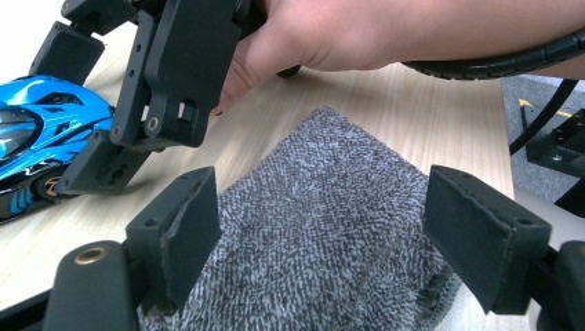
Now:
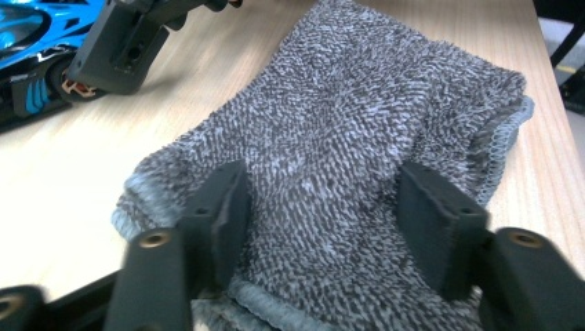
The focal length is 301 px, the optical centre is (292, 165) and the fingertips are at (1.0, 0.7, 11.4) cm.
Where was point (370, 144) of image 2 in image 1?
[325, 266]
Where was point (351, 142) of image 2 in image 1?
[308, 265]
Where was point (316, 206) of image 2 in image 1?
[272, 323]
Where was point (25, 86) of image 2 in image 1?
[10, 196]
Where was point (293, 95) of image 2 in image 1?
[268, 201]
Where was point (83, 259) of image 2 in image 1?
out of view
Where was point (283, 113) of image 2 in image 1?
[254, 216]
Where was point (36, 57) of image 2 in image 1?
[24, 171]
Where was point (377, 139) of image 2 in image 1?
[332, 263]
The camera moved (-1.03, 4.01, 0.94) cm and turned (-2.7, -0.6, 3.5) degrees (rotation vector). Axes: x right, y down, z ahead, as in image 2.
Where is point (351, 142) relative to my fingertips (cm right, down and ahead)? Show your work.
Match in image 1: (308, 265)
Lens distortion: small
Without the rotation = (308, 265) rotated by (2.7, 0.6, -3.5) degrees = (316, 248)
Parallax in y = 248 - 142 = 106 px
Pixels from centre = 248 - 165 = 83 px
Depth = (focal length * move down - pixels from centre * move ahead) / parallax = (301 * 4.01 - 83 * 0.94) / 106 = (1207.01 - 78.02) / 106 = 1128.99 / 106 = 10.7 cm
Right of the camera = (x - centre x) * depth / focal length = (351 - 292) * 10.7 / 301 = 2.1 cm
Down from the camera = (y - centre y) * depth / focal length = (142 - 165) * 10.7 / 301 = -0.8 cm
Offset = (right, down, depth) - fingertips = (2.1, -0.8, 10.7) - (1.0, 0.7, 11.4) = (1.1, -1.5, -0.7) cm
Between the fingers? maybe
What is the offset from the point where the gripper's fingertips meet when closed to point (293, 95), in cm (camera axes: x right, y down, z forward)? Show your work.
Match in image 1: (268, 201)
Lens distortion: small
Without the rotation = (268, 201) rotated by (2.7, 0.6, -3.5) degrees = (273, 188)
Parallax in y = 188 - 95 = 93 px
Pixels from centre = 188 - 165 = 23 px
Depth = (focal length * move down - pixels from centre * move ahead) / parallax = (301 * 4.01 - 23 * 0.94) / 93 = (1207.01 - 21.62) / 93 = 1185.39 / 93 = 12.7 cm
Right of the camera = (x - centre x) * depth / focal length = (293 - 292) * 12.7 / 301 = 0.0 cm
Down from the camera = (y - centre y) * depth / focal length = (95 - 165) * 12.7 / 301 = -3.0 cm
Offset = (right, down, depth) - fingertips = (0.0, -3.0, 12.7) - (1.0, 0.7, 11.4) = (-1.0, -3.7, 1.3) cm
Between the fingers? no
